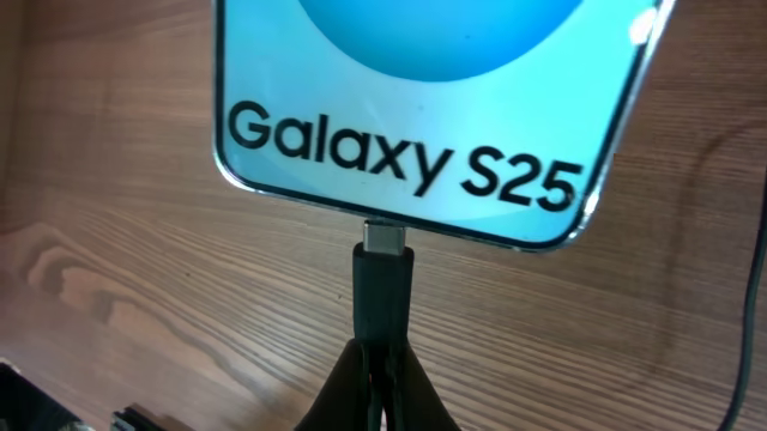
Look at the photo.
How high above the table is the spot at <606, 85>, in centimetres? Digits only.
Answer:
23.4
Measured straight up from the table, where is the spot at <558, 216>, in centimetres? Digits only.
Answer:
22.8
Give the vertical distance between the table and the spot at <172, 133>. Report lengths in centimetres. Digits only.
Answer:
0.0
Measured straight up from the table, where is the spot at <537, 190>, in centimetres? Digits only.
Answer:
23.0
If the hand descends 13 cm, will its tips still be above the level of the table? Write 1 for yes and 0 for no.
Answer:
1
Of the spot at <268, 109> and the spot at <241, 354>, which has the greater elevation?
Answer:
spot at <268, 109>
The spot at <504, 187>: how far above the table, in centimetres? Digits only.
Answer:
23.2
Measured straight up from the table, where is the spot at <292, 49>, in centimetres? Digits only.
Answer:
24.8
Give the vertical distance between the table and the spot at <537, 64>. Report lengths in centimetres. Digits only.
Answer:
23.7
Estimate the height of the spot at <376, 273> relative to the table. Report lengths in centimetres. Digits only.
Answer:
22.4
